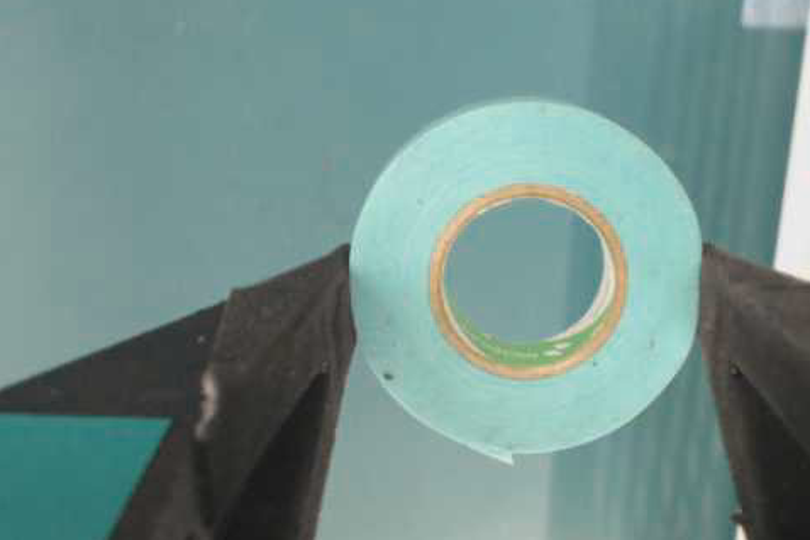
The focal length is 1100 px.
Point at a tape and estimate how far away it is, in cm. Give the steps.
Position in the image: (505, 398)
Endpoints: (526, 100), (526, 452)
Apparent size = 452 - 100 = 352 px
True size ≈ 5.3 cm
Distance from the camera = focal length * true size / apparent size = 1100 * 5.3 / 352 = 16.6 cm
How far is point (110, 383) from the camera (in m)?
0.097
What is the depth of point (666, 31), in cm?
27.0
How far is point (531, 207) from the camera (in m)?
0.275
